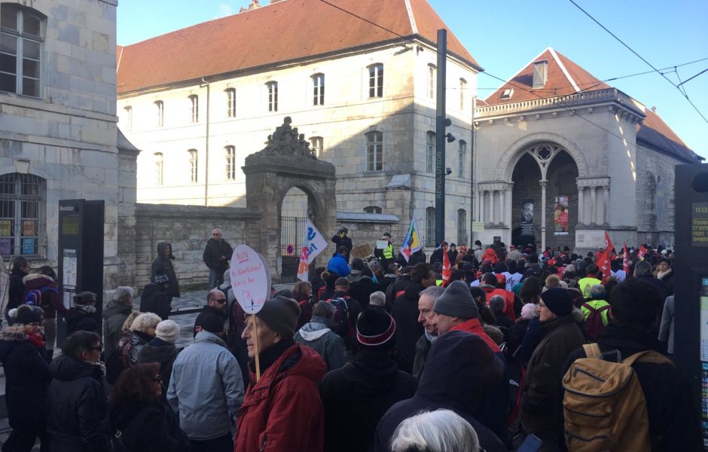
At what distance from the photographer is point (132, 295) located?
6.18 metres

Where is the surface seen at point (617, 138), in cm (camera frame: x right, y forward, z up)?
(1450, 3145, 483)

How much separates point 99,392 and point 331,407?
6.25 ft

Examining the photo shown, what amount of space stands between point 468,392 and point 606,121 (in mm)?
31350

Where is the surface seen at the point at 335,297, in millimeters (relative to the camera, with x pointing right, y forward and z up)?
(-228, 7055, -889)

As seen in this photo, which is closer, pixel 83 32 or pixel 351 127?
pixel 83 32

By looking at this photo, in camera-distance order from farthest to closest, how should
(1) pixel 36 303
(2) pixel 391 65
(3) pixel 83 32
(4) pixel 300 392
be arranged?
(2) pixel 391 65, (3) pixel 83 32, (1) pixel 36 303, (4) pixel 300 392

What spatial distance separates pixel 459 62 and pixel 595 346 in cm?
3063

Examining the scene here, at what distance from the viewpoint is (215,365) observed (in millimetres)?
4047

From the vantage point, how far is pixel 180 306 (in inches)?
534

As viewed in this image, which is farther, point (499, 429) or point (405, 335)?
point (405, 335)

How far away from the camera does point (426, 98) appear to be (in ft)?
95.7

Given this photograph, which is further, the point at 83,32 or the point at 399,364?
the point at 83,32

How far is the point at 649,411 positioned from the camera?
9.19 ft

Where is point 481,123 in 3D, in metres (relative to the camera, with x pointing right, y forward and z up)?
(7.70, 34.41, 6.15)

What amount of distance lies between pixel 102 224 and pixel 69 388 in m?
5.25

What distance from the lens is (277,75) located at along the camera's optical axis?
3266cm

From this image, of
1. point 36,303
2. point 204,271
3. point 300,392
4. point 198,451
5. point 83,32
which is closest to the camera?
point 300,392

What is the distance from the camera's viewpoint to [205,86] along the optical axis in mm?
35656

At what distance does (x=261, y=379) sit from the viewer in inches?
116

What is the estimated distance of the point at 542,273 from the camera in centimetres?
889

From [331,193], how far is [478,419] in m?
16.8

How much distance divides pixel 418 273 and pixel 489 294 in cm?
102
